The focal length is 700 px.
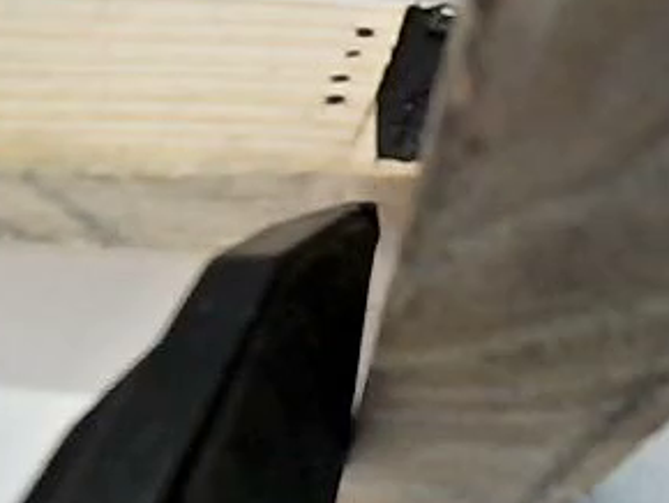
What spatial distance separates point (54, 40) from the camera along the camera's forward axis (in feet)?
0.451

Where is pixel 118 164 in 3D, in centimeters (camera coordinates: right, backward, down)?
(-3.4, -12.2, -1.4)

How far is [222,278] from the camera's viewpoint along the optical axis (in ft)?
0.231

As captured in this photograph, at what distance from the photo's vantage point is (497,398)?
70 millimetres

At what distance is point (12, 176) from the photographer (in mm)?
125

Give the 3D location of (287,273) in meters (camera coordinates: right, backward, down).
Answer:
(-0.004, -0.069, 0.002)

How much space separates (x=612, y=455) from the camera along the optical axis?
7.4cm

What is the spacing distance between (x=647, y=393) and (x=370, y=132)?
0.069 m

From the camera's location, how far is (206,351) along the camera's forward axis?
6.5 cm

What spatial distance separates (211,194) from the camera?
0.400 ft

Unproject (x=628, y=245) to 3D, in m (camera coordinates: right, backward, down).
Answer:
(0.024, -0.054, 0.000)

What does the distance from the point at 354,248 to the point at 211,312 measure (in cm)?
1.8

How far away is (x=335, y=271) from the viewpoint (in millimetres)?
75

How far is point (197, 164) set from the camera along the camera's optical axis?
0.391 feet
